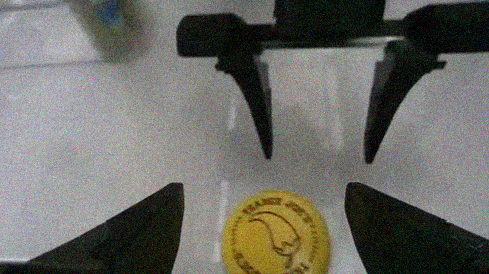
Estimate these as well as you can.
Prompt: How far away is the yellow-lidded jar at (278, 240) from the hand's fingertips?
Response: ~3.3 centimetres

